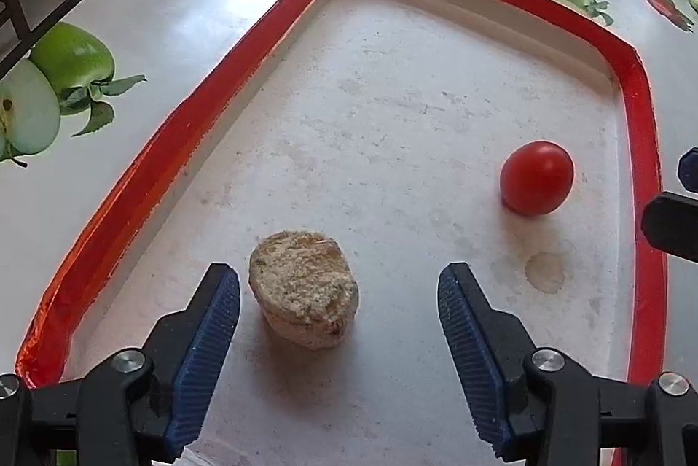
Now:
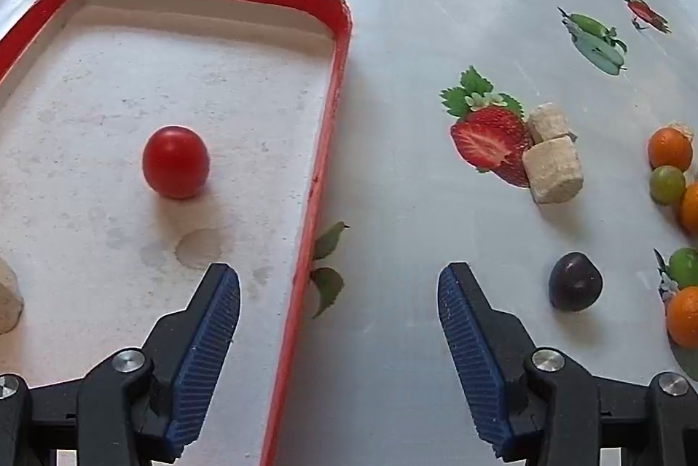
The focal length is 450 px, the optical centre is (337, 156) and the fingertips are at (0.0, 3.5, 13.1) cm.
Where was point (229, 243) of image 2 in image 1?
[569, 270]
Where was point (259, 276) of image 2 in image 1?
[594, 305]
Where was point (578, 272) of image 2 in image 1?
out of view
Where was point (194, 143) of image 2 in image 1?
[568, 164]
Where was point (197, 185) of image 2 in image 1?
[554, 207]
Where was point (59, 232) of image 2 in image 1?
[394, 231]
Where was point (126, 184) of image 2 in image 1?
[467, 190]
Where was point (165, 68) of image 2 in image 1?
[478, 68]
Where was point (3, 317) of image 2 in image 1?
[343, 333]
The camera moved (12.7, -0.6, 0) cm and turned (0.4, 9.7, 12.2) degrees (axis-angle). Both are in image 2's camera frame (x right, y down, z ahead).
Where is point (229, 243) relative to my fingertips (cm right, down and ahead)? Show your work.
Match in image 1: (569, 270)
Lens distortion: too large to triangulate
Estimated depth ~ 19.0 cm
Right of the camera ~ -4.7 cm
Down from the camera ~ 3.8 cm
From the fingertips = (right, down, depth) - fingertips = (-4.7, 3.8, 19.0) - (0.0, 3.5, 13.1) = (-4.7, 0.3, 5.9) cm
Between the fingers? no
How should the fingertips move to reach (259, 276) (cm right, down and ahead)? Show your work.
Match in image 1: (594, 305)
Lens distortion: too large to triangulate
Estimated depth ~ 18.3 cm
Right of the camera ~ -3.3 cm
Down from the camera ~ 5.0 cm
From the fingertips = (right, down, depth) - fingertips = (-3.3, 5.0, 18.3) - (0.0, 3.5, 13.1) = (-3.3, 1.5, 5.2) cm
Between the fingers? no
